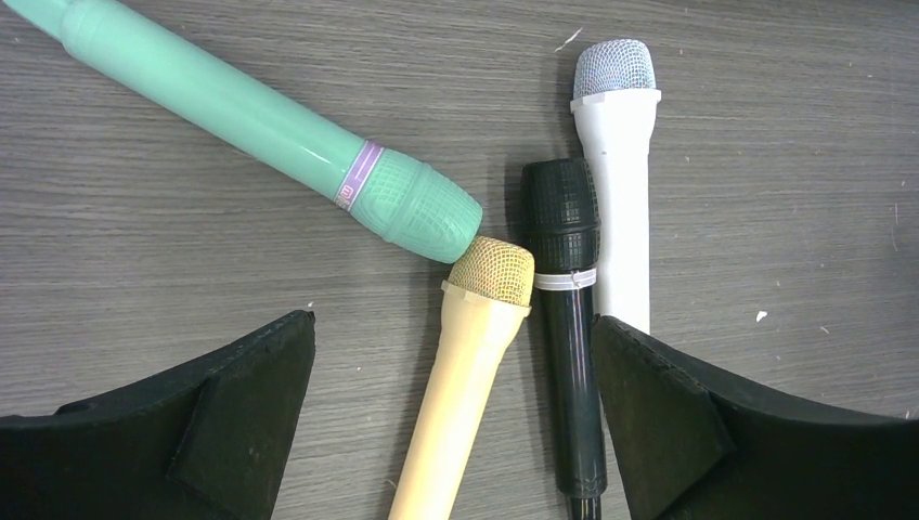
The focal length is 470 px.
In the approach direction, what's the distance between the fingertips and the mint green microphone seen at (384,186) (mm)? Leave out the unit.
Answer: 88
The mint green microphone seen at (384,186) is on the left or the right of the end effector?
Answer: left
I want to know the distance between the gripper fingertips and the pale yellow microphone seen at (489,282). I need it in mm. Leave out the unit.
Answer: 90
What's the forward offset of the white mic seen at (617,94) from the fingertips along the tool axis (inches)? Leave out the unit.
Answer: 5.8
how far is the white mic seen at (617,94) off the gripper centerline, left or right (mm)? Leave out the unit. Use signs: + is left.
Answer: -87
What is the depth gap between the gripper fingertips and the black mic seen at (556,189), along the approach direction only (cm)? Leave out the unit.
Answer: 10.8
